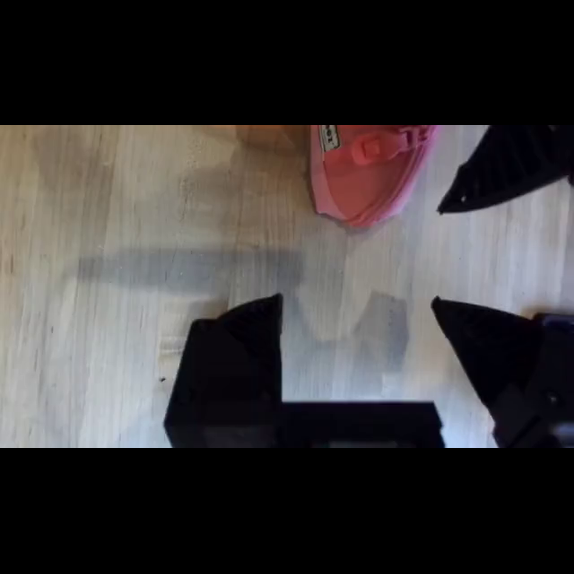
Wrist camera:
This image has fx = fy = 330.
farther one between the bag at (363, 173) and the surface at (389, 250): surface at (389, 250)
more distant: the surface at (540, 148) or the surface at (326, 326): surface at (326, 326)
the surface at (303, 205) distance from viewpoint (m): 0.268
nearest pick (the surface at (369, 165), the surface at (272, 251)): surface at (369, 165)
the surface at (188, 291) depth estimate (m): 0.246
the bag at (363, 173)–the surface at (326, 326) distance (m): 0.120
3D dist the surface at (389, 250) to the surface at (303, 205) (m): 0.085
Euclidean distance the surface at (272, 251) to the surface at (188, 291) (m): 0.071
